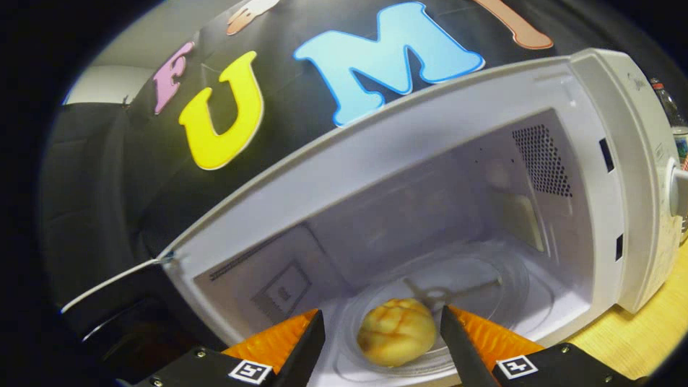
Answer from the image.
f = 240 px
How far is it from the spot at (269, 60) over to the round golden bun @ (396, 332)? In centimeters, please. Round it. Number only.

64

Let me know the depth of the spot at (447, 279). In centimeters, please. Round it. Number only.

25

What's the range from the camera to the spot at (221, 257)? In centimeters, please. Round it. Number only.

13

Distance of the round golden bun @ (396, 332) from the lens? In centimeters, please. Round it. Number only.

14

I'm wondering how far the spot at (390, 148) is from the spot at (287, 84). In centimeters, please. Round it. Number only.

47

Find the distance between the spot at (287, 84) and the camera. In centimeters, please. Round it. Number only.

46

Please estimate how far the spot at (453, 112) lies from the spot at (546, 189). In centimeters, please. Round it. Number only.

11

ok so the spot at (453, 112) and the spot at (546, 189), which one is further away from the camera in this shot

spot at (546, 189)

